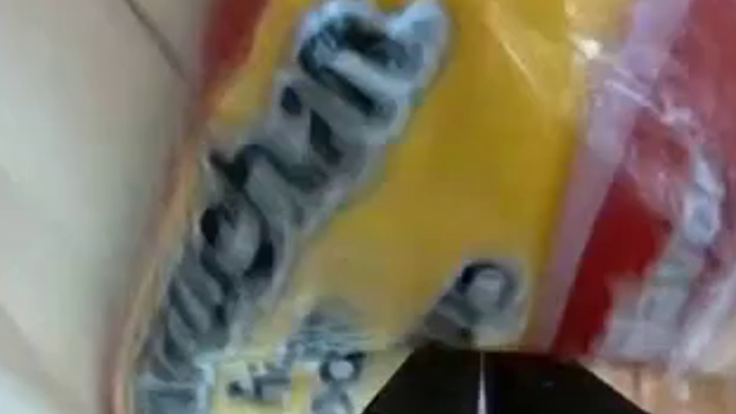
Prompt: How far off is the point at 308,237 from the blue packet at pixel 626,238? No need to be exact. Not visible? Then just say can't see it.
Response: can't see it

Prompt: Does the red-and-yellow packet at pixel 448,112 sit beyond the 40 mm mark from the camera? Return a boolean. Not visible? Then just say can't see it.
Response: true

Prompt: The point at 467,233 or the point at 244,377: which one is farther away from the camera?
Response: the point at 244,377

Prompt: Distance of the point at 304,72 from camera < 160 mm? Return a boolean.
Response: true

